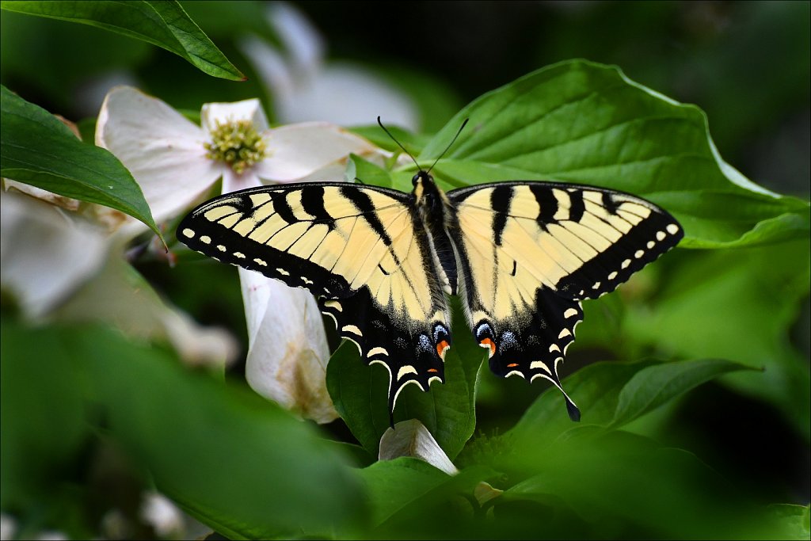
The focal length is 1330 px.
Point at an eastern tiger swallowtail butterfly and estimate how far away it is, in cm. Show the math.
Location: (440, 258)
Edges: (177, 234), (672, 245)
Apparent size = sqrt((672 - 177)**2 + (245 - 234)**2) = 495 px
True size ~ 9.4 cm
Distance = focal length * true size / apparent size = 1330 * 9.4 / 495 = 25.3 cm
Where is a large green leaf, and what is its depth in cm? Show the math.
Location: (607, 398)
Edges: (466, 457), (745, 367)
Apparent size = sqrt((745 - 466)**2 + (457 - 367)**2) = 293 px
True size ~ 5.3 cm
Distance = focal length * true size / apparent size = 1330 * 5.3 / 293 = 24.1 cm
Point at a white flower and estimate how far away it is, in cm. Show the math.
Location: (239, 165)
Edges: (135, 89), (336, 415)
Apparent size = sqrt((336 - 135)**2 + (415 - 89)**2) = 383 px
True size ~ 7.3 cm
Distance = focal length * true size / apparent size = 1330 * 7.3 / 383 = 25.3 cm
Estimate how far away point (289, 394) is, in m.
0.231
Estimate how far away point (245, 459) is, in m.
0.146
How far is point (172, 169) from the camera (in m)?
0.258
